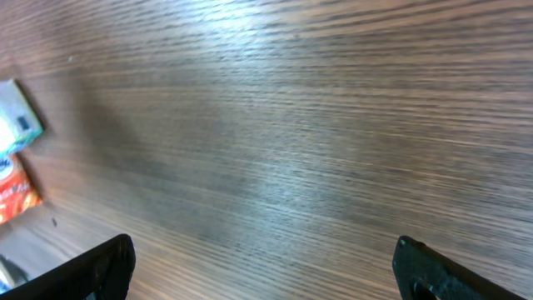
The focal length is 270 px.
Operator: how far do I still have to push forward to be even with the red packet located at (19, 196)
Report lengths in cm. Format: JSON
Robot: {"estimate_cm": 19}
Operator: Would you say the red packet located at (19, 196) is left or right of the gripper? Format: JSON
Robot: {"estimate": "left"}
